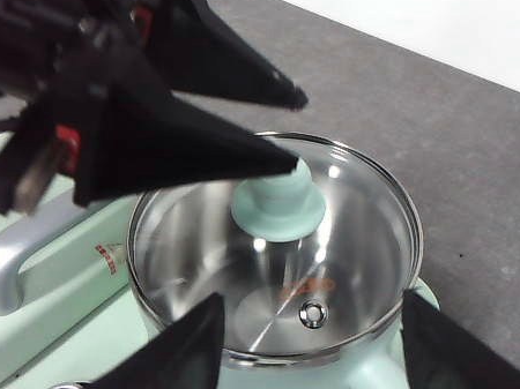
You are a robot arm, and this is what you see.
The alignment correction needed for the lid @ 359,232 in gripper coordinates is 0.03 meters right and 0.07 meters down.
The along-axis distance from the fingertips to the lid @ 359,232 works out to 0.18 meters.
